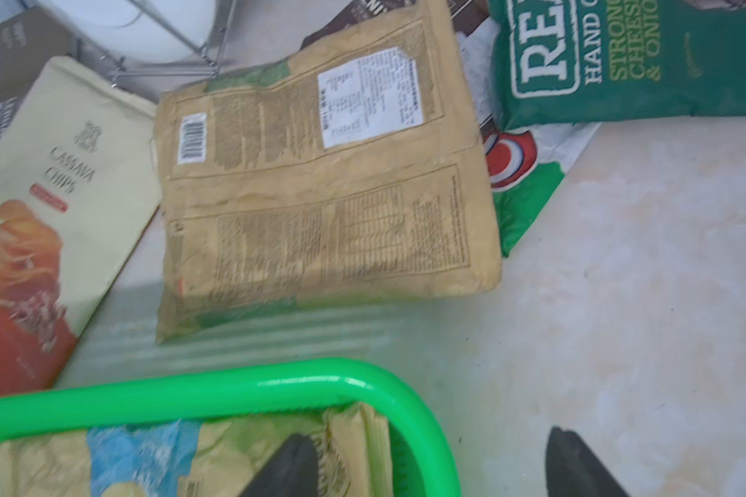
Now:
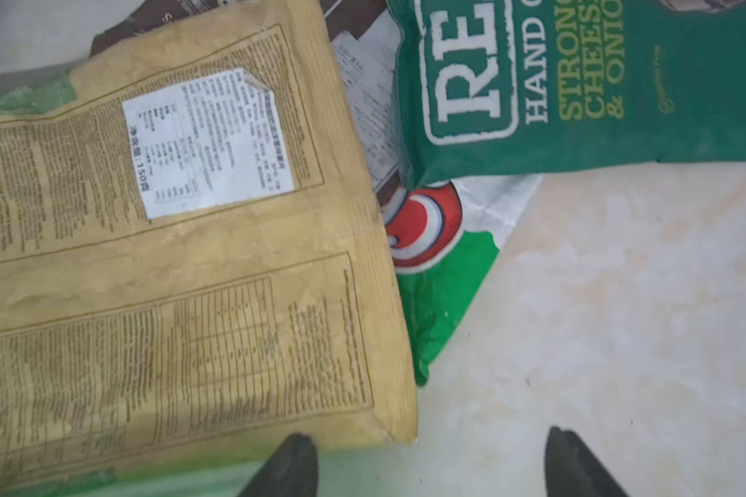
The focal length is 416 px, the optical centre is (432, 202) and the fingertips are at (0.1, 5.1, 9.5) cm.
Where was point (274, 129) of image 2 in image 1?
[413, 84]
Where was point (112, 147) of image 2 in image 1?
[307, 104]
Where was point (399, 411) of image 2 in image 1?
[488, 269]
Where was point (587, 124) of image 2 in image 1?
[632, 83]
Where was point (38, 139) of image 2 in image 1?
[262, 101]
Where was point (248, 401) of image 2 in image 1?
[382, 264]
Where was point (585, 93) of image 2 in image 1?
[629, 62]
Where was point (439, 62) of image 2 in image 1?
[524, 44]
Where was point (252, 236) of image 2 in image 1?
[392, 156]
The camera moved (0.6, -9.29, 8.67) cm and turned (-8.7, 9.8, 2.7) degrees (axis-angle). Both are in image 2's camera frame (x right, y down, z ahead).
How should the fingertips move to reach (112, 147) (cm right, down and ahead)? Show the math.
Match in image 1: (307, 104)
Lens distortion: small
Without the rotation = (307, 104) rotated by (8.7, -9.8, -2.7) degrees = (209, 33)
Parallax in y = 33 - 147 = -114 px
Pixels from centre = 33 - 202 = -169 px
Depth = (focal length * move down - pixels from centre * move ahead) / parallax = (416 * (-9.29) - (-169) * 8.67) / (-114) = (-3864.64 - (-1465.23)) / (-114) = -2399.41 / (-114) = 21.0 cm
Right of the camera ≈ -16.2 cm
Down from the camera ≈ -2.6 cm
Offset = (right, down, depth) - fingertips = (-16.2, -2.6, 21.0) - (0.1, 5.1, 9.5) = (-16.3, -7.7, 11.5) cm
Between the fingers? no
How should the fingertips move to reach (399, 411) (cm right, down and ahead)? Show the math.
Match in image 1: (488, 269)
Lens distortion: small
Without the rotation = (488, 269) rotated by (8.7, -9.8, -2.7) degrees = (418, 204)
Parallax in y = 204 - 411 = -207 px
Pixels from centre = 204 - 202 = 2 px
Depth = (focal length * move down - pixels from centre * move ahead) / parallax = (416 * (-9.29) - 2 * 8.67) / (-207) = (-3864.64 - 17.34) / (-207) = -3881.98 / (-207) = 18.8 cm
Right of the camera ≈ -1.5 cm
Down from the camera ≈ 8.7 cm
Offset = (right, down, depth) - fingertips = (-1.5, 8.7, 18.8) - (0.1, 5.1, 9.5) = (-1.6, 3.6, 9.3) cm
Between the fingers? no
